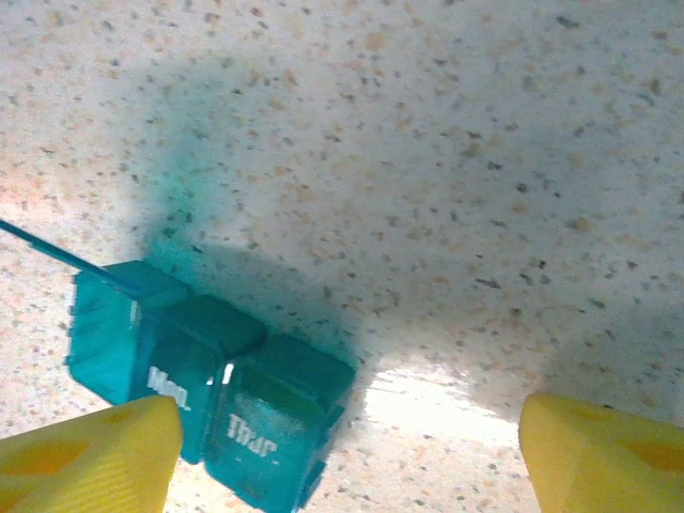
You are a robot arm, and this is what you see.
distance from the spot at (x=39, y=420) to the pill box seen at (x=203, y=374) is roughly 12.8 cm
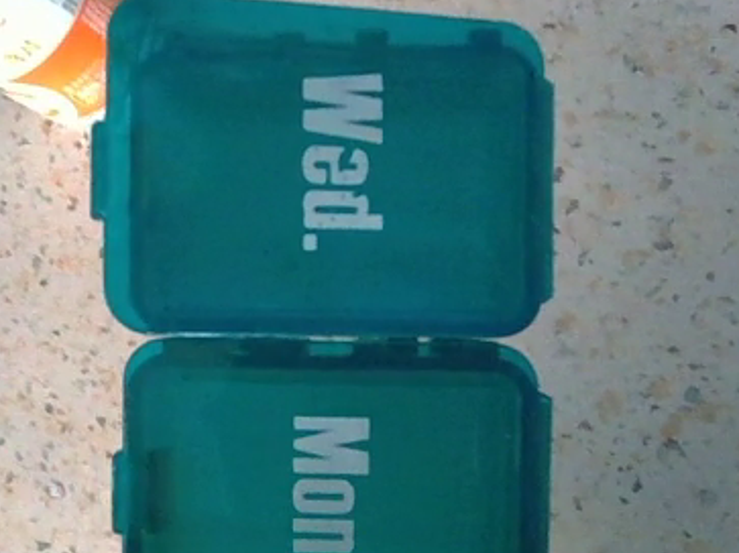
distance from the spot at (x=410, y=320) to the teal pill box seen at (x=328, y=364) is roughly 0.8 cm
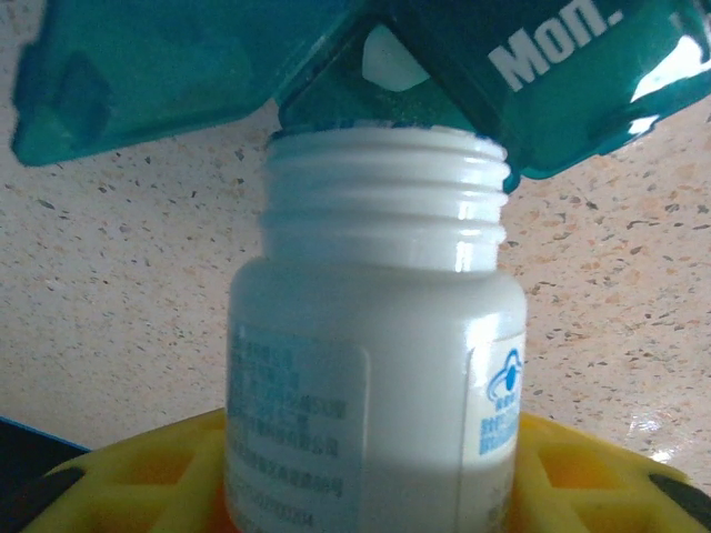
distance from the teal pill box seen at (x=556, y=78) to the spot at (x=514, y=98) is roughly 0.6 cm
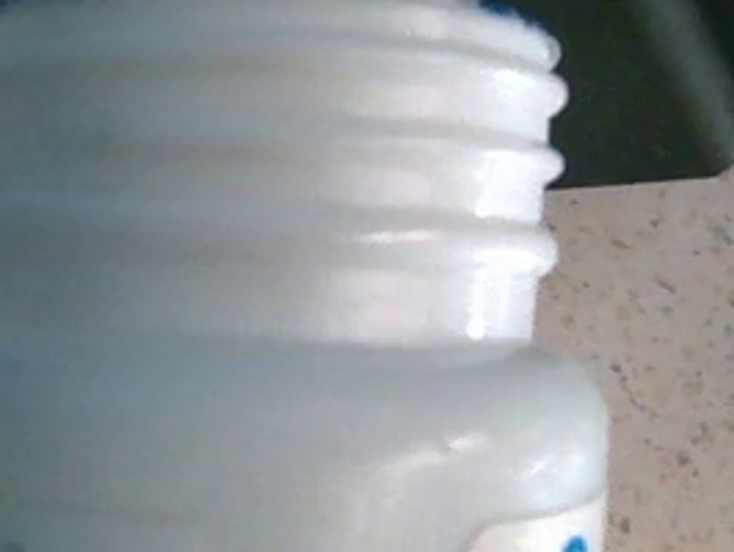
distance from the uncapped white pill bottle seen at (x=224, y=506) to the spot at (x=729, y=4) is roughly 9.6 cm
